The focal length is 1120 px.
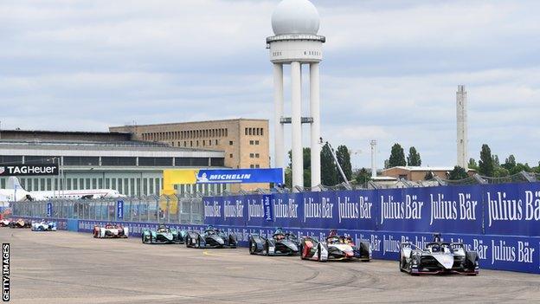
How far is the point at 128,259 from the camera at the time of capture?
4184cm

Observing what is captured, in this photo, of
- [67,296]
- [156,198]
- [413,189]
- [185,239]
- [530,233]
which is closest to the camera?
[67,296]

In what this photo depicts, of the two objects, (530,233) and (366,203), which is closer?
(530,233)

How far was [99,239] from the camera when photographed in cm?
6669

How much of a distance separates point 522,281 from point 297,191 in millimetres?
23512

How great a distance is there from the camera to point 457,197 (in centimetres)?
3591

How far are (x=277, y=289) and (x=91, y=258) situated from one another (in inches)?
714

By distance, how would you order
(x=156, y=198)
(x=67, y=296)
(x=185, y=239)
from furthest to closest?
(x=156, y=198)
(x=185, y=239)
(x=67, y=296)

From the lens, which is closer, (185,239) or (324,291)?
(324,291)

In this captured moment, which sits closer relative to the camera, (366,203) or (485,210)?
(485,210)

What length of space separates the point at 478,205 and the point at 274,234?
12537mm

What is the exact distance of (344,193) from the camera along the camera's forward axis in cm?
4416

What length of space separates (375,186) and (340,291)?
663 inches

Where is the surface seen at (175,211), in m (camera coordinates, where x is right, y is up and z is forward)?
(-5.60, -3.53, 66.00)

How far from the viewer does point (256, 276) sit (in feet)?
102

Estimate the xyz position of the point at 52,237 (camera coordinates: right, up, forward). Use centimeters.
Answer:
(-1360, -536, 6981)

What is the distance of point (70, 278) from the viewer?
102 feet

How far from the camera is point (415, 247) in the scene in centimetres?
3250

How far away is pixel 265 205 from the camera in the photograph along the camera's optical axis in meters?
52.6

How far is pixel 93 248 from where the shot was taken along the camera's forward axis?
53062mm

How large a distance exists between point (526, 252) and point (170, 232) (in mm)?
29731

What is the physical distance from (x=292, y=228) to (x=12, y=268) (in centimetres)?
1591

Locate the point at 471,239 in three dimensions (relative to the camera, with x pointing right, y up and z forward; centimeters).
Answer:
(621, -270, 3447)
